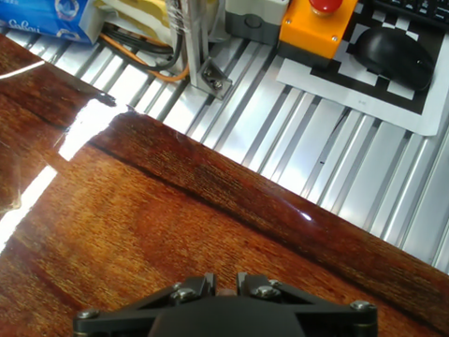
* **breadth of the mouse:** 56 mm.
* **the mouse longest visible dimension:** 103 mm.
